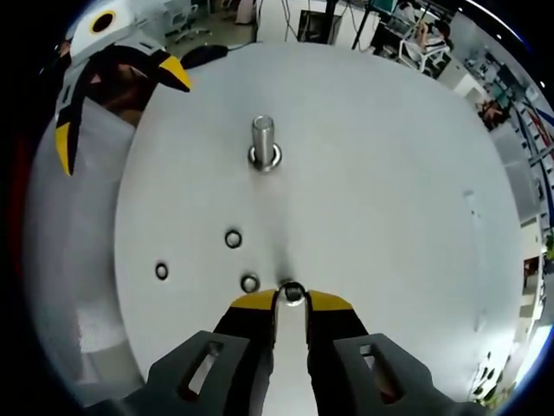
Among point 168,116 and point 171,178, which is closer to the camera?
point 171,178

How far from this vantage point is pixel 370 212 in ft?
0.632

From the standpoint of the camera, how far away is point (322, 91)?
0.248 m

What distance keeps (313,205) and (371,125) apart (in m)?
0.167

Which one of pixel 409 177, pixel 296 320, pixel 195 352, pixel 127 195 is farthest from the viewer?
pixel 409 177

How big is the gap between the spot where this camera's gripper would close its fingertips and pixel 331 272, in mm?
63

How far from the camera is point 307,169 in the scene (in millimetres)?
202

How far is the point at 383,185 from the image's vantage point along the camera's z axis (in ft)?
0.672

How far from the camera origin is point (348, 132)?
0.225 meters

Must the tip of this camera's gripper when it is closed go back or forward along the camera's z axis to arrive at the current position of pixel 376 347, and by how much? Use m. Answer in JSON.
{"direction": "back", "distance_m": 0.074}

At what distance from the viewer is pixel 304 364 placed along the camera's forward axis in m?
0.141

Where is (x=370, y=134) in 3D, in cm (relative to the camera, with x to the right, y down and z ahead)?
(12.3, -11.1, 22.8)

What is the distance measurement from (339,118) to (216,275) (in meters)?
0.254

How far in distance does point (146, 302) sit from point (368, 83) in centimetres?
49.9

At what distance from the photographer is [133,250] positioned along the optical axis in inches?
6.36

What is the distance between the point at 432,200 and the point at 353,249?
0.158 m

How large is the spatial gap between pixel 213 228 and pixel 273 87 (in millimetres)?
232

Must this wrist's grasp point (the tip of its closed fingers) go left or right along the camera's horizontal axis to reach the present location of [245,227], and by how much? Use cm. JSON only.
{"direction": "left", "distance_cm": 4.3}

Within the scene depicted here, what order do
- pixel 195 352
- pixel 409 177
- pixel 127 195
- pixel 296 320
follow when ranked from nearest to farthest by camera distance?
1. pixel 195 352
2. pixel 296 320
3. pixel 127 195
4. pixel 409 177

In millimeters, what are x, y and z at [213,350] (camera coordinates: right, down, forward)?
(-29, 56, 55)

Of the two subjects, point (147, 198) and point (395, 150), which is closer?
point (147, 198)

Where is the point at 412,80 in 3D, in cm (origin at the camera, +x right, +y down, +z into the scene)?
(35.7, -36.7, 31.5)

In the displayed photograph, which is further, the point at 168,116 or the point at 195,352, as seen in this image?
the point at 168,116

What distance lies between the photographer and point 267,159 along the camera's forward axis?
0.179 m

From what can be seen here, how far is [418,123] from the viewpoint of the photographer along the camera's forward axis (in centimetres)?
25.4

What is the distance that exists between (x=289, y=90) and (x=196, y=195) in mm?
209

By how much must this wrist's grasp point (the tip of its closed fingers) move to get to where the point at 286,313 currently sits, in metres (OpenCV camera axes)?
(-0.002, 0.036, 0.032)
